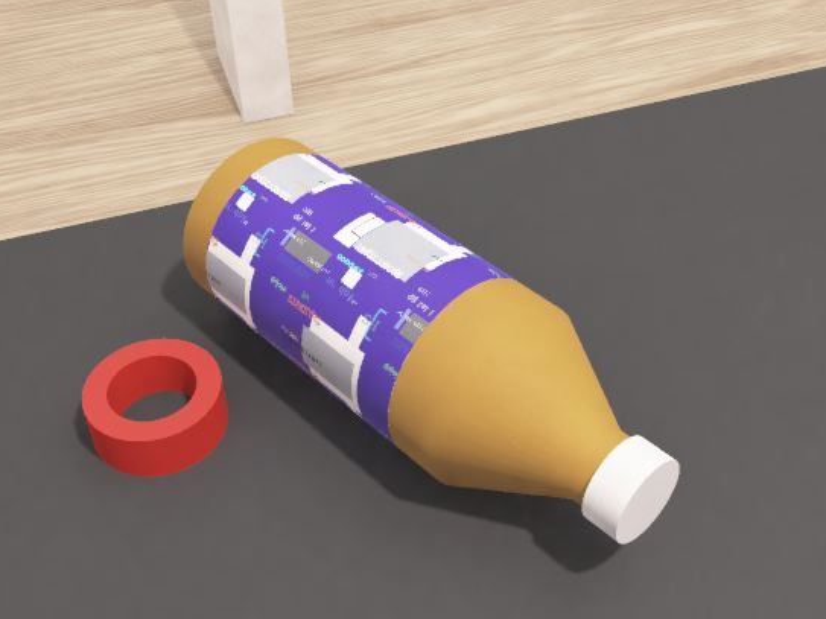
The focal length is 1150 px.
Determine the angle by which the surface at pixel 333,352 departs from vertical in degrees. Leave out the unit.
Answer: 18
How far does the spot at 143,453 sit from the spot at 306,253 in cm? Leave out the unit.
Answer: 8.9
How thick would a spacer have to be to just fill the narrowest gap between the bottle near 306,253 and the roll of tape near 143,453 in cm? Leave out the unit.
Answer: 1.8
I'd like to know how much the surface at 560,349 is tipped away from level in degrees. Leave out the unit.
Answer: 37
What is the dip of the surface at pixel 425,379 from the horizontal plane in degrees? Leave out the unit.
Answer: 52
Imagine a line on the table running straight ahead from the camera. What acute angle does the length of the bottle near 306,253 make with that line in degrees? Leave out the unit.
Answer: 42
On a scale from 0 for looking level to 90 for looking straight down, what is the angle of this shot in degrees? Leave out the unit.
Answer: 43
